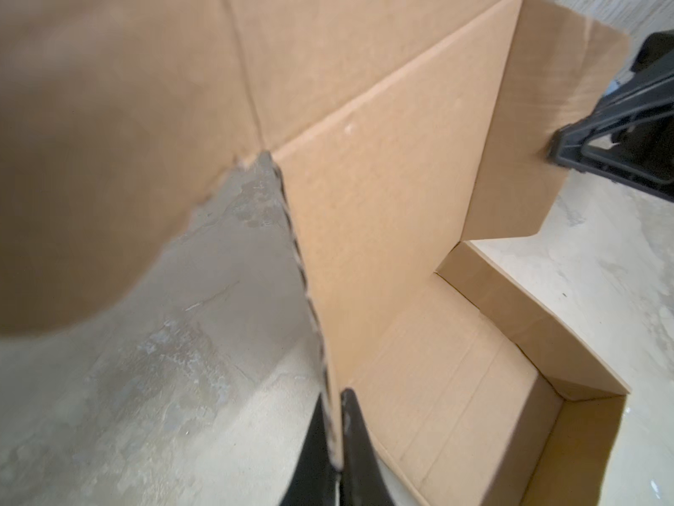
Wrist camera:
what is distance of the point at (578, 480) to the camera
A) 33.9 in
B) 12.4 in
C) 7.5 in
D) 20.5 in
C) 7.5 in
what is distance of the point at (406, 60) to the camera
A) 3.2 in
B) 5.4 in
A) 3.2 in
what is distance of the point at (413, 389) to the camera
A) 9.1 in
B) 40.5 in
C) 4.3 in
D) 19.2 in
A) 9.1 in
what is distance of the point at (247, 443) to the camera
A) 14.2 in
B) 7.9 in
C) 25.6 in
B) 7.9 in
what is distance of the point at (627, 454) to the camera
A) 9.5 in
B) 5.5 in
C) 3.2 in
A) 9.5 in
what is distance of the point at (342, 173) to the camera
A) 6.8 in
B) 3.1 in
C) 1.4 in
B) 3.1 in
